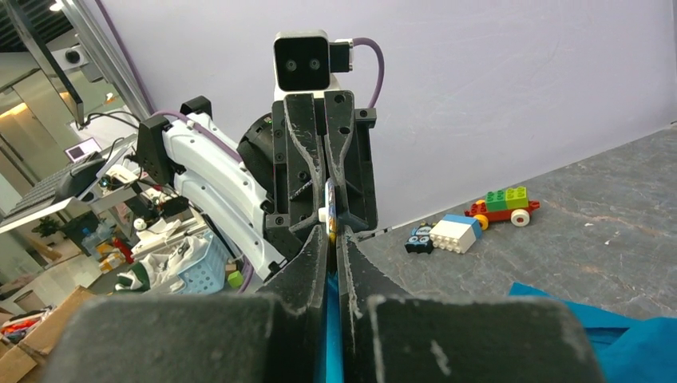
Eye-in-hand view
The remaining forward travel before the fingers are even with the cloth seen at (633,343) is 13 mm.
I need to move sideways to line up with the cloth seen at (633,343), and the move is 284 mm to the right.
